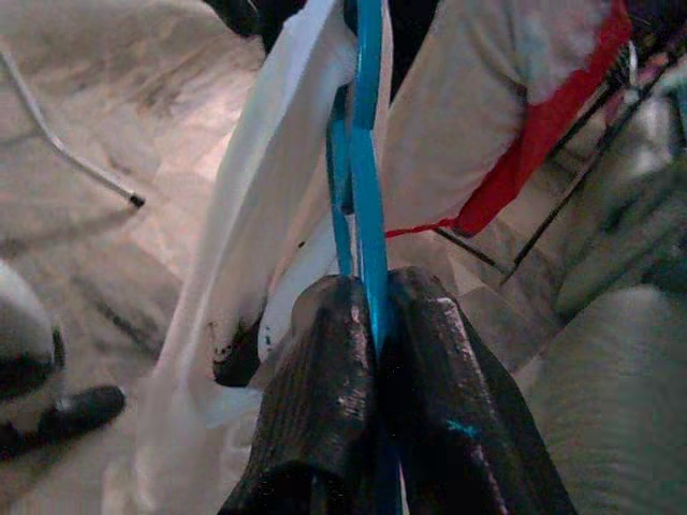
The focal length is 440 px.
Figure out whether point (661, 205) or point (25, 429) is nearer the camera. point (25, 429)
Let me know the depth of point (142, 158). around 107.4 cm
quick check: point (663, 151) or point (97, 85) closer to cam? point (663, 151)
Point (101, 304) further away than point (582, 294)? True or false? false
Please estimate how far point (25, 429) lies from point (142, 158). around 68.5 cm
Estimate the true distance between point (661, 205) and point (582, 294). around 24.3 cm
